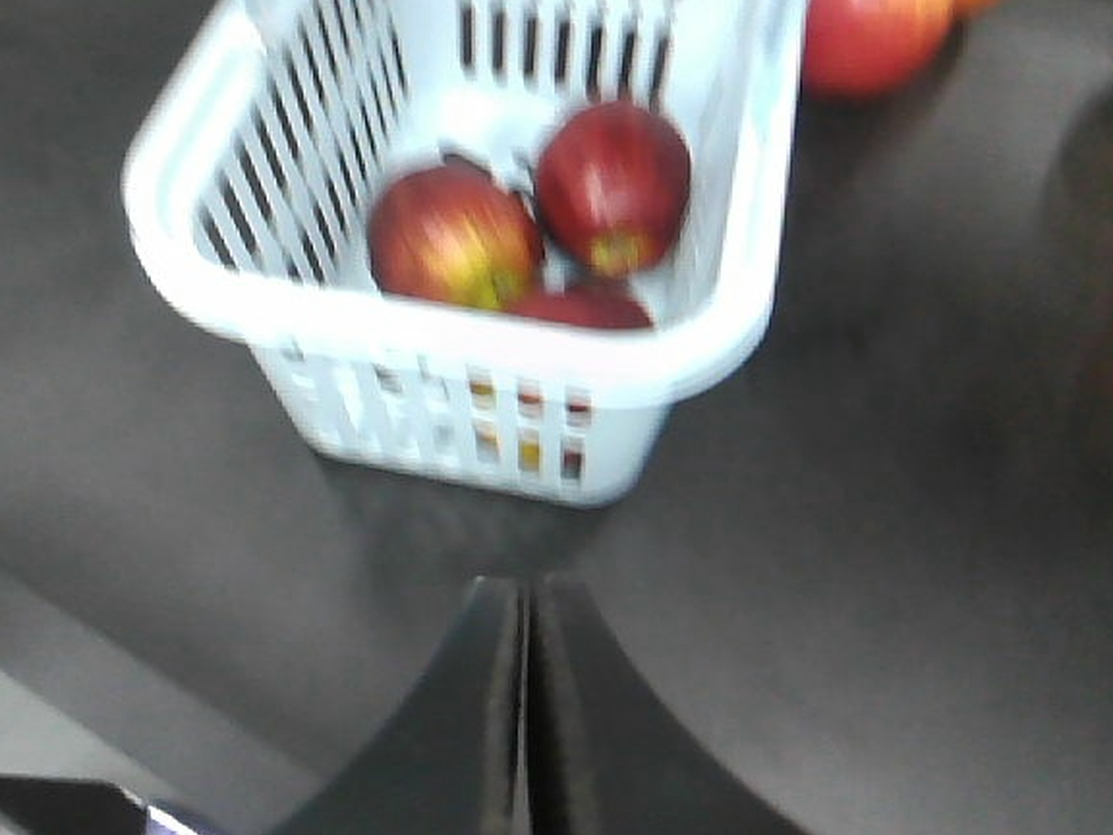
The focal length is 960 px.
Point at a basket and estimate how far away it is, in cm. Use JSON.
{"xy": [315, 84], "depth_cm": 39.1}
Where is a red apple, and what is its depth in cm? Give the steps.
Position in the image: (615, 165)
Edge pixels: (578, 258), (650, 113)
Size in the image = √((650 - 578)² + (258 - 113)²) = 162 px
Physical size ≈ 7.0 cm
Distance = focal length × physical size / size in the image = 960 × 7.0 / 162 = 41.5 cm
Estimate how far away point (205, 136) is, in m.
0.312
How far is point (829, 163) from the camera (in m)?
0.510
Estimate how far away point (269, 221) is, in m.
0.367
